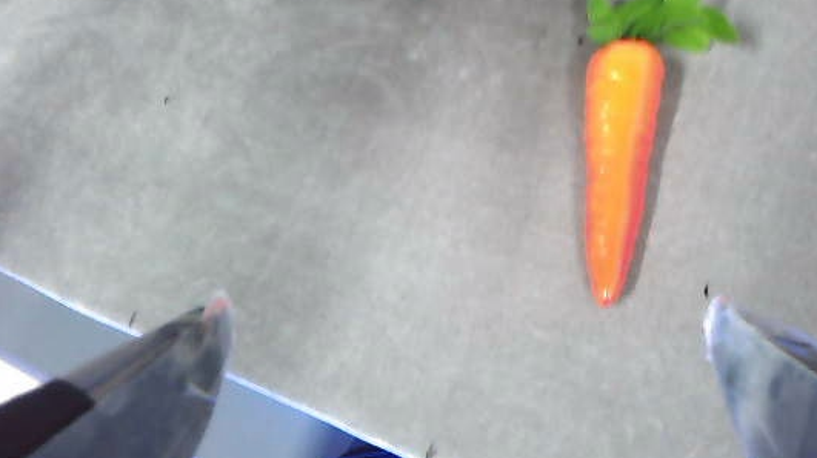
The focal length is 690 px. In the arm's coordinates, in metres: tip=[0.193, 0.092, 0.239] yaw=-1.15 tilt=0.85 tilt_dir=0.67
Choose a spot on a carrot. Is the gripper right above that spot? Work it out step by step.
Carrot: at (625, 74)
Where the gripper would land: (599, 438)
Offset right in the picture ≈ 0.030 m
Offset up in the picture ≈ 0.176 m
Picture right, in the arm's axes = (cos(yaw), sin(yaw)) = (cos(-1.15), sin(-1.15)) = (0.408, -0.913)
Picture up, in the arm's axes = (-sin(yaw), cos(yaw)) = (0.913, 0.408)
Move = offset right × picture right + offset up × picture up = 0.030 × (0.408, -0.913) + 0.176 × (0.913, 0.408) = (0.173, 0.044) m
New position = tip + move = (0.193, 0.092) + (0.173, 0.044) = (0.366, 0.136) m
Length of the move = √(0.173² + 0.044²) = 0.179 m
Lined up (within 0.02 m)? 0.179 ≥ 0.02, so no
